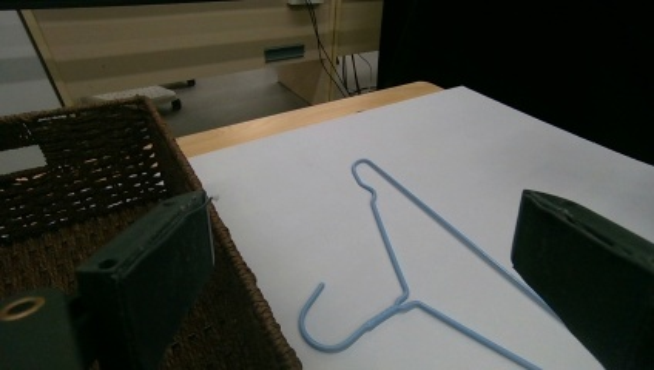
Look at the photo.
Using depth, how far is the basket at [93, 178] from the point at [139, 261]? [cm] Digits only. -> 33.2
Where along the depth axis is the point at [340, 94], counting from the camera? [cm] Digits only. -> 185.6
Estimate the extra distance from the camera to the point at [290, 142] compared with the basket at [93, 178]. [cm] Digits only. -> 16.6
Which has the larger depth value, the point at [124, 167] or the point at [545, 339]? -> point at [124, 167]
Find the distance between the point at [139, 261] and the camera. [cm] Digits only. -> 6.0
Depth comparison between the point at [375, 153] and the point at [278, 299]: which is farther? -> point at [375, 153]
